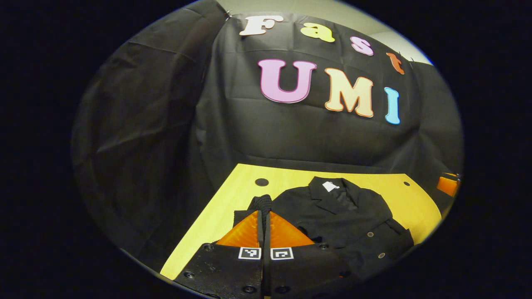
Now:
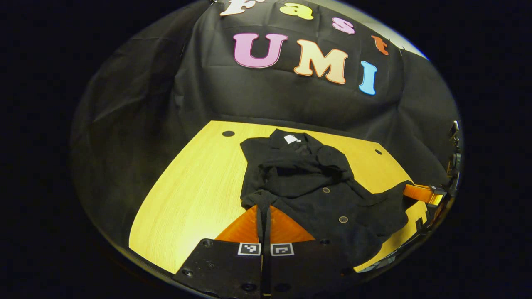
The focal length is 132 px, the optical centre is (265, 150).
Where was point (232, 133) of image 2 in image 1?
[266, 181]
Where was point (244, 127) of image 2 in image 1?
[277, 174]
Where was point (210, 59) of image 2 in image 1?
[234, 90]
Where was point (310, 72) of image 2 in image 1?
[341, 107]
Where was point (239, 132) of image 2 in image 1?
[273, 180]
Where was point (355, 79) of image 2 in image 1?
[381, 109]
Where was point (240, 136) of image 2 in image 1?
[275, 185]
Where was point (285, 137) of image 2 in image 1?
[323, 184]
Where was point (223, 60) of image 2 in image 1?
[249, 91]
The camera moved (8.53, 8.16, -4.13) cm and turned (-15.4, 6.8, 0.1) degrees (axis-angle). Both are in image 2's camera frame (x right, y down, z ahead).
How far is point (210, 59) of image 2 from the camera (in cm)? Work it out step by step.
In image 1: (234, 90)
Lens distortion: too large to triangulate
Depth ≈ 57.2 cm
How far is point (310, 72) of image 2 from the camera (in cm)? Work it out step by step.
In image 1: (341, 107)
Lens distortion: too large to triangulate
Depth ≈ 59.8 cm
